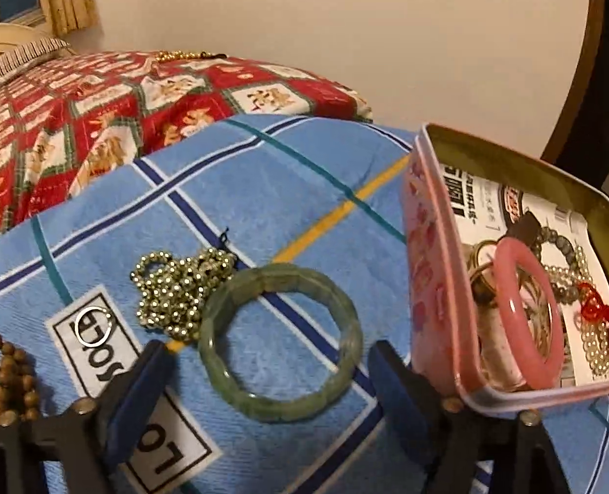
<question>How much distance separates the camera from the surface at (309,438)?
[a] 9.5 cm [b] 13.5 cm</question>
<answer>a</answer>
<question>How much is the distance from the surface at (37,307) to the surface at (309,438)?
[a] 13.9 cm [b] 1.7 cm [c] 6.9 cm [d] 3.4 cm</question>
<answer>a</answer>
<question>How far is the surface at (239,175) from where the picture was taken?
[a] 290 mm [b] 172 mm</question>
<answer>b</answer>
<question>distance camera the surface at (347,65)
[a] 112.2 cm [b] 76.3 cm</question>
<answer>a</answer>
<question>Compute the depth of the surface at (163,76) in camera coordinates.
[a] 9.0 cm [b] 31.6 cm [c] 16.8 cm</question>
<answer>b</answer>
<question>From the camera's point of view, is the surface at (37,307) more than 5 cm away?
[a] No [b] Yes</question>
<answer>b</answer>
